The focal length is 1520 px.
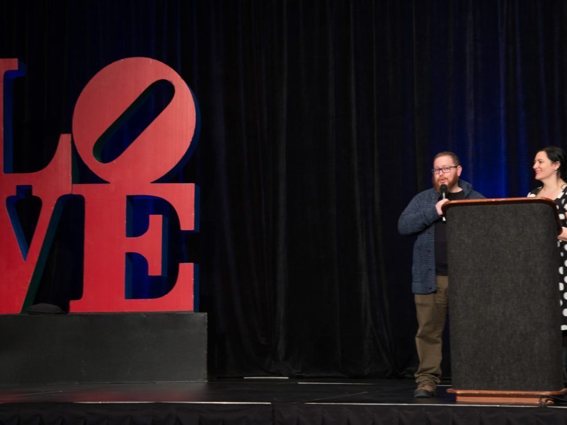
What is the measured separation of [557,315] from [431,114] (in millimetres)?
4834

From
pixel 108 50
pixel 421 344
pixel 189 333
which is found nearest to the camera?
pixel 421 344

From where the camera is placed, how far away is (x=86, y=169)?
11.7 meters

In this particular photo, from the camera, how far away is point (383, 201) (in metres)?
10.9

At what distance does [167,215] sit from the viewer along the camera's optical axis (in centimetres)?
1150

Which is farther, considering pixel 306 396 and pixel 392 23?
pixel 392 23

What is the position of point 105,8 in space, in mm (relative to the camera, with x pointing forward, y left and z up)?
(12032, 1406, 1615)

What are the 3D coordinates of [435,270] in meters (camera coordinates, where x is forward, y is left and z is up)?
(7.60, -0.76, -0.29)

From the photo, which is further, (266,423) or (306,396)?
(306,396)

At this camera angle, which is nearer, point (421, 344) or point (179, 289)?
point (421, 344)

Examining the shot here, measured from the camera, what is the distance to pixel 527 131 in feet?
34.7

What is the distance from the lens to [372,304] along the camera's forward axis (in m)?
10.8

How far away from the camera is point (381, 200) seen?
35.9 ft

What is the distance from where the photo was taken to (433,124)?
1090cm

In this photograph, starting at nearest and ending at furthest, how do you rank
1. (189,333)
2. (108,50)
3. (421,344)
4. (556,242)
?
(556,242), (421,344), (189,333), (108,50)

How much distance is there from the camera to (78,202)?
11.8 meters

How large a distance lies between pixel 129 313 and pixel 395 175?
2.27 metres

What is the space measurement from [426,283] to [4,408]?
2167 mm

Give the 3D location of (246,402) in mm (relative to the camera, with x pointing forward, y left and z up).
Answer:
(6773, 164, -845)

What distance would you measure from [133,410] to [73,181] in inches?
166

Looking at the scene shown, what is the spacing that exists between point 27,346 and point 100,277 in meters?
0.78

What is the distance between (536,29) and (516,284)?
15.7ft

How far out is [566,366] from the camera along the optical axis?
871cm
